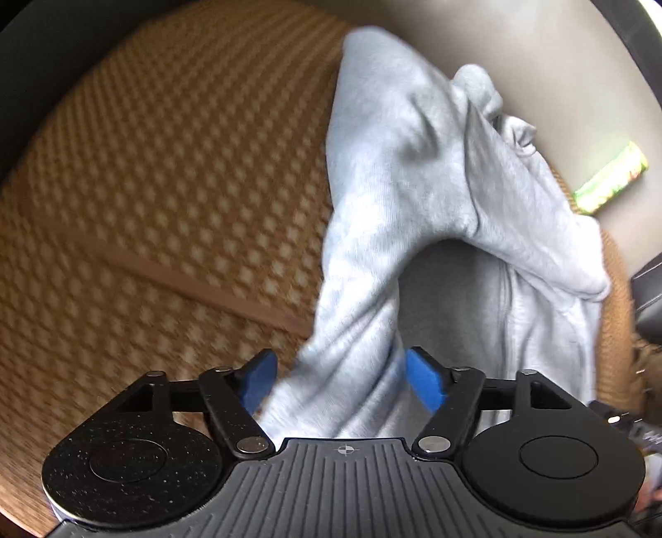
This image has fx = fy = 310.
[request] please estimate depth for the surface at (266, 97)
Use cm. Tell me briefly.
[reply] Seen from the camera, the surface at (266, 97) lies at a depth of 23.4 cm.
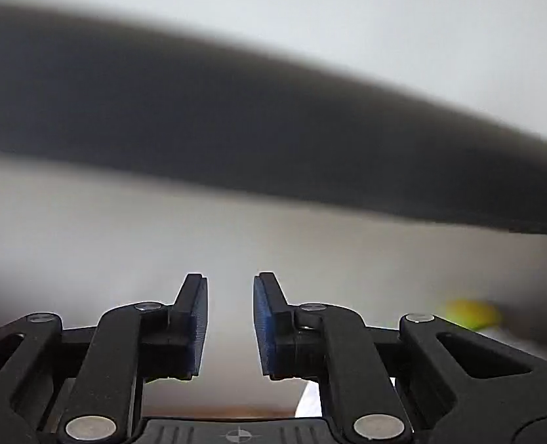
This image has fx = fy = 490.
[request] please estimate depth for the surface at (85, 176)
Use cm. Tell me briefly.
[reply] Seen from the camera, the surface at (85, 176) lies at a depth of 45.0 cm.
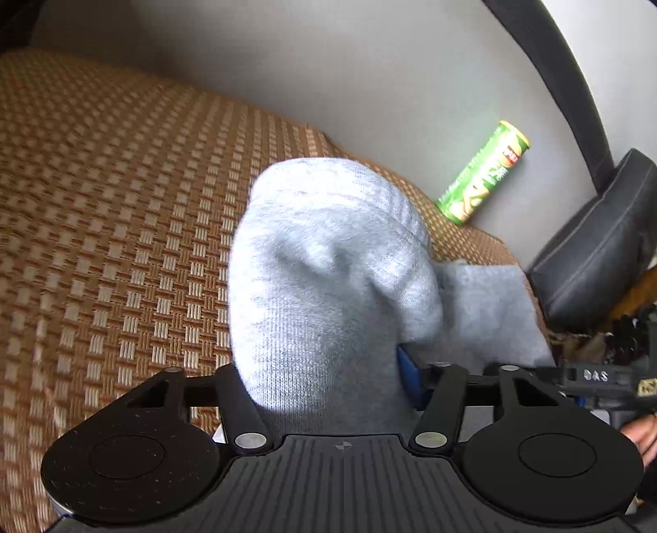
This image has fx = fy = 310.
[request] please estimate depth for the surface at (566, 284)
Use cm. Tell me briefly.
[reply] Seen from the camera, the surface at (566, 284) lies at a depth of 66.7 cm.
